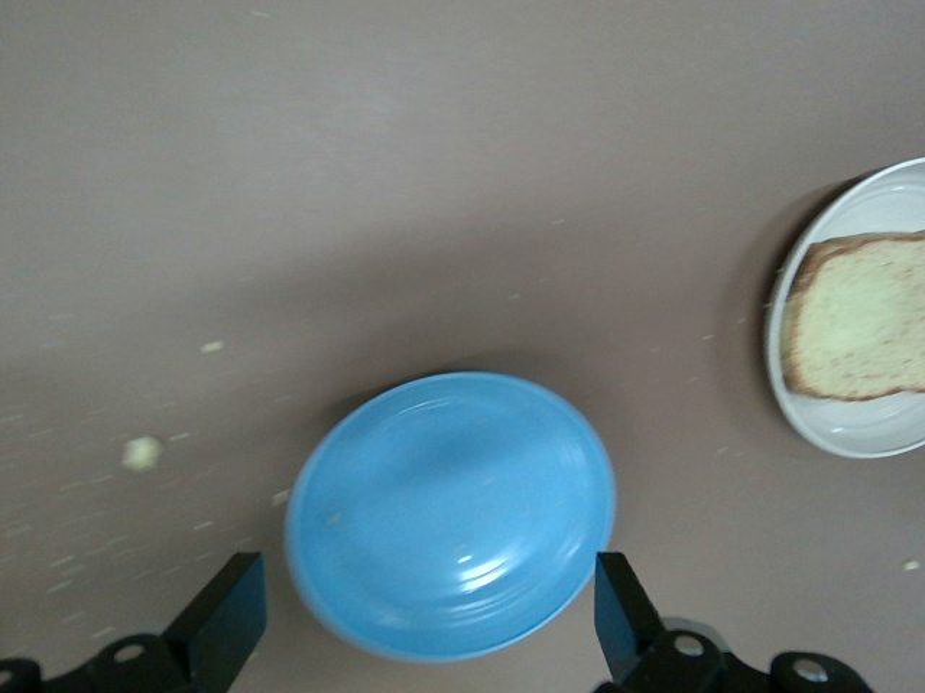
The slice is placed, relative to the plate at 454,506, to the right in this shot.
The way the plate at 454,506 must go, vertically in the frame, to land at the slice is up.
